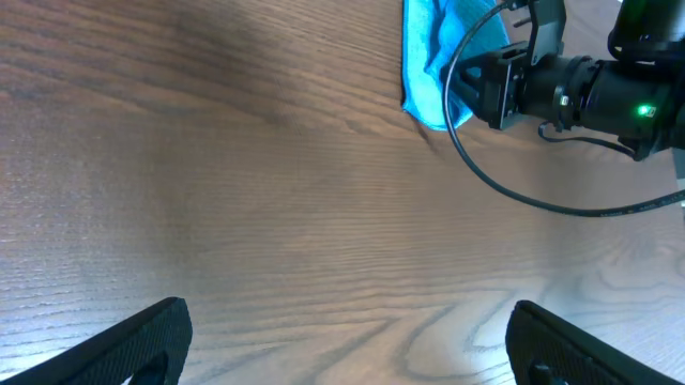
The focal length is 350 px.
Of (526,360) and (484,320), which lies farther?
(484,320)

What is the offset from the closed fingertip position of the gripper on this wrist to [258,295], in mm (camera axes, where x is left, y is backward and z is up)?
(67, -176, -46)

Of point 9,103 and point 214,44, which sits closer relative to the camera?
point 9,103

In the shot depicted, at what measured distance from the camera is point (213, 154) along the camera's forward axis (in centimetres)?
26.6

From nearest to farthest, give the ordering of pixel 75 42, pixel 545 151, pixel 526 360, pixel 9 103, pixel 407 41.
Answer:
1. pixel 526 360
2. pixel 9 103
3. pixel 75 42
4. pixel 407 41
5. pixel 545 151

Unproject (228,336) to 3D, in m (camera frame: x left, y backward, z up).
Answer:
(0.086, -0.256, -0.106)

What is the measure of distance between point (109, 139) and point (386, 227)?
23.8cm

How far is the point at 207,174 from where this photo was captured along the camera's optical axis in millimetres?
262

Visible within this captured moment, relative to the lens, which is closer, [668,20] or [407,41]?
[668,20]

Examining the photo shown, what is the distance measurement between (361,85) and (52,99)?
0.801 ft

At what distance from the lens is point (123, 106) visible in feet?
0.783

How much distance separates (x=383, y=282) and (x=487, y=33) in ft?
1.014

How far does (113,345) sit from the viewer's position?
0.066 m

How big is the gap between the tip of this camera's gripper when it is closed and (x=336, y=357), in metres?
0.230

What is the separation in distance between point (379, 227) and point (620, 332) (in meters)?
0.505

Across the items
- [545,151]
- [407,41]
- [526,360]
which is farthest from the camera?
[545,151]

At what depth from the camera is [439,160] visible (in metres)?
0.390

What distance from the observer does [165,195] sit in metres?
0.246

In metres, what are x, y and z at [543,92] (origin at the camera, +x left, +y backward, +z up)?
(-0.171, -0.298, 0.087)

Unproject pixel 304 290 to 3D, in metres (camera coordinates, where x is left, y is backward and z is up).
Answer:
(0.034, -0.291, -0.081)

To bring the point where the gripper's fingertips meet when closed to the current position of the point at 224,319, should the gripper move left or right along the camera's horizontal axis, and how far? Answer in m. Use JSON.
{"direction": "left", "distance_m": 0.089}

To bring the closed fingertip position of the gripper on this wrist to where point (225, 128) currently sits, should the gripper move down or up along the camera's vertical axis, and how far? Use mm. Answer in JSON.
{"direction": "up", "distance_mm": 84}

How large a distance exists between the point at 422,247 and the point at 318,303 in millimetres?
128

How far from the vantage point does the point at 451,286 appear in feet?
1.237

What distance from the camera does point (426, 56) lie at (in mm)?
390

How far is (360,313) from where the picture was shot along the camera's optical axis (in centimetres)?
31.6

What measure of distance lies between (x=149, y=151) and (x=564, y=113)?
1.078 feet
